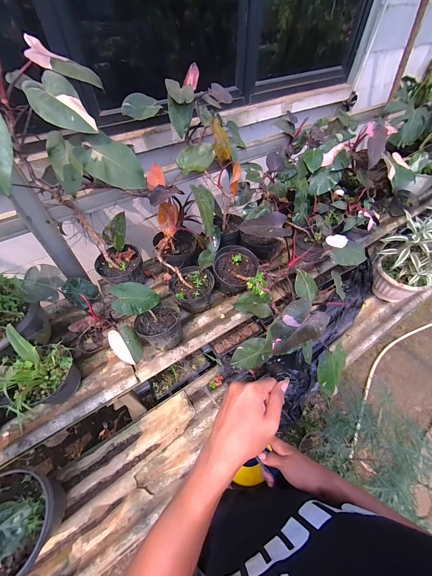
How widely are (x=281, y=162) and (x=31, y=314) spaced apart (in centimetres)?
115.4

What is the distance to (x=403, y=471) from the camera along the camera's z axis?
2.070 feet

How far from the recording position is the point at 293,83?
56.12 inches

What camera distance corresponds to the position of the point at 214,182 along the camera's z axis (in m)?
1.007

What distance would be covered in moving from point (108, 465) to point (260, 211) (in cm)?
122.1

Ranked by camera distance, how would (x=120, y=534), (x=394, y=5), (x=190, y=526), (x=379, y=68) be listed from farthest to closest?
(x=379, y=68) → (x=394, y=5) → (x=120, y=534) → (x=190, y=526)

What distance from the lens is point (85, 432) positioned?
1260 millimetres

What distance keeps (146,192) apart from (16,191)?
406 millimetres

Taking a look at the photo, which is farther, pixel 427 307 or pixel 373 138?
pixel 427 307

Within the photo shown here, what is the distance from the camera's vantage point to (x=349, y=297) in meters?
1.359

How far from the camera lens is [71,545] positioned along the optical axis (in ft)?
2.459

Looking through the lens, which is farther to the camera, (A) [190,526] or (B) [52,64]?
(B) [52,64]

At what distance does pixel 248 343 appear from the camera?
0.935 metres

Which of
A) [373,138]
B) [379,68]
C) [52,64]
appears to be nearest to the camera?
[52,64]

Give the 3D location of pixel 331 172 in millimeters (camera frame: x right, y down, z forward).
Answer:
(575, -578, 1156)

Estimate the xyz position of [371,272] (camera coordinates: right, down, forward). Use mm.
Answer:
(975, -95, 1454)

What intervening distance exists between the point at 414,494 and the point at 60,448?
59.67 inches

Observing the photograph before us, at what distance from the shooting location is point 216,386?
3.434ft

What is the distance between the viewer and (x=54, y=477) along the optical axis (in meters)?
0.827

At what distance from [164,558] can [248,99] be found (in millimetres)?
1782

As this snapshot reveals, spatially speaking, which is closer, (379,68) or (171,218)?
(171,218)

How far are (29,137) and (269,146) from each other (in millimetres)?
977

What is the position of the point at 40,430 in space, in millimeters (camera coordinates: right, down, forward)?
(-524, 425, 690)
